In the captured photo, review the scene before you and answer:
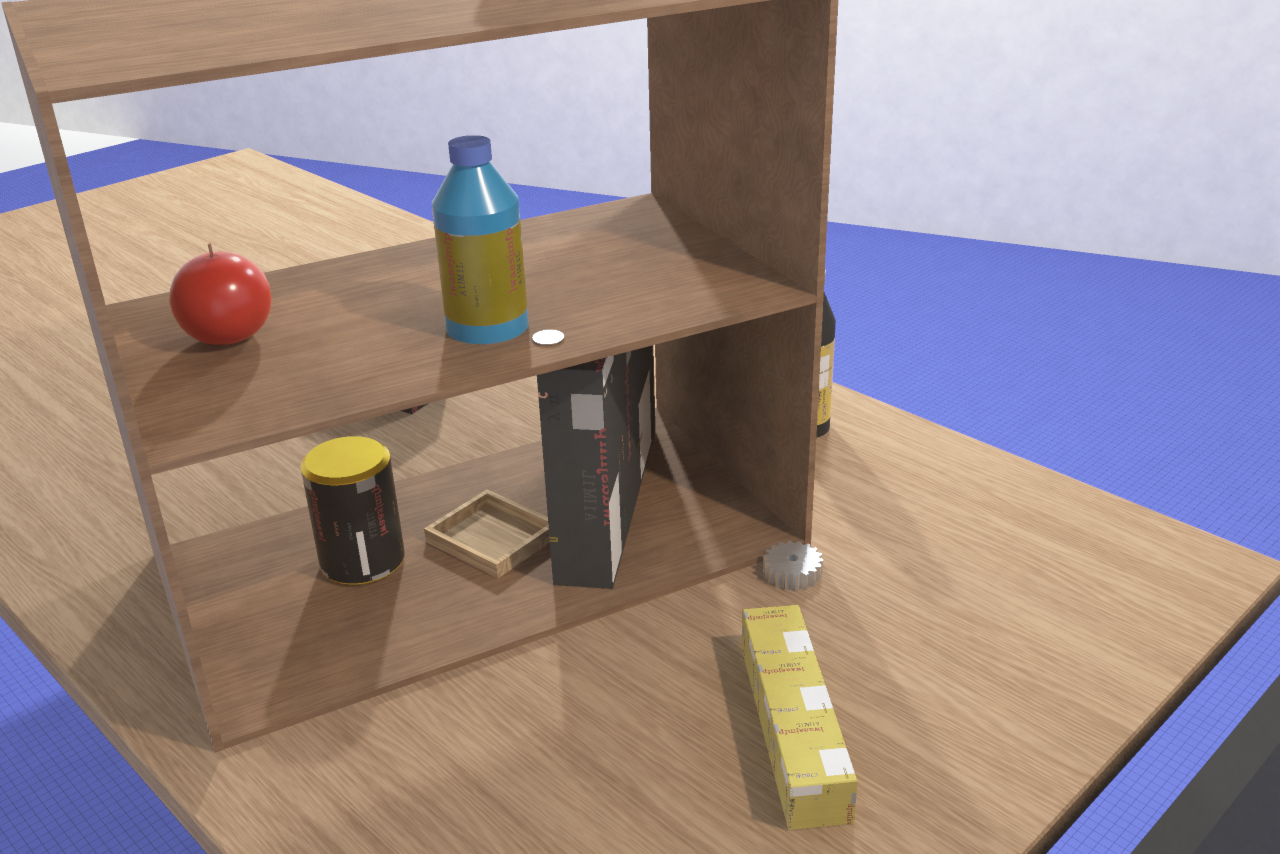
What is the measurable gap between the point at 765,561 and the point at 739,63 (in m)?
0.414

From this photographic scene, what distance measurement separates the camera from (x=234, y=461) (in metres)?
1.270

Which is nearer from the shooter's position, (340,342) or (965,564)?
(340,342)

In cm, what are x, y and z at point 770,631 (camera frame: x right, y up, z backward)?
(10.0, -15.6, -95.3)

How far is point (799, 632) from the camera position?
951 millimetres

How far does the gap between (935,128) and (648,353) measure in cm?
296.8

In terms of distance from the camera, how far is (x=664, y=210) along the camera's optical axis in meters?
1.165

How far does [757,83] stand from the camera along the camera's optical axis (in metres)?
0.989

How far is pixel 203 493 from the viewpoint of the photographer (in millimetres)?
1219

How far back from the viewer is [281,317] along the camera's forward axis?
98.4cm

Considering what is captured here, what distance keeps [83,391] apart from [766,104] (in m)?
0.871

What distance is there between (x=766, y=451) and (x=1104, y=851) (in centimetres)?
114.6

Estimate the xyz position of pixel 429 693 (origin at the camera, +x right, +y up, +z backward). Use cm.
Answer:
(-16.3, -20.6, -96.3)

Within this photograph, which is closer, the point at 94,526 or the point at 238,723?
the point at 238,723

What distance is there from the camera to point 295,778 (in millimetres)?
891

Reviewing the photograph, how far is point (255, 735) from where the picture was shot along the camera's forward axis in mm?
926

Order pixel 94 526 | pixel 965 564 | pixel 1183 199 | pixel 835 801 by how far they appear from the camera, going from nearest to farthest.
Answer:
pixel 835 801
pixel 965 564
pixel 94 526
pixel 1183 199

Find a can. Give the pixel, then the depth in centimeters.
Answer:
(353, 510), 103.2 centimeters
